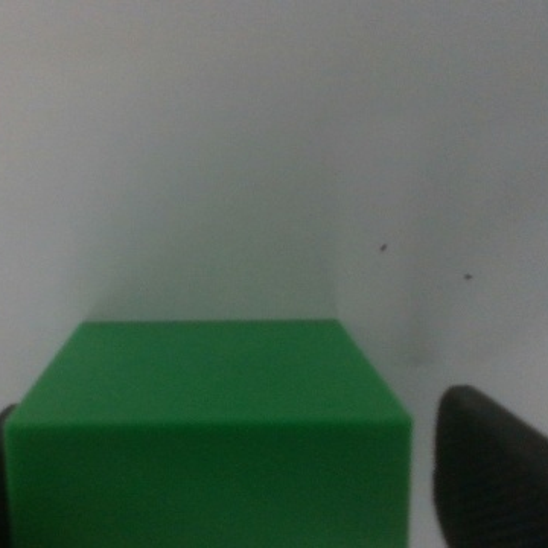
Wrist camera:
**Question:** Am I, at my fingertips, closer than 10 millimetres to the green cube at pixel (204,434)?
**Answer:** nope

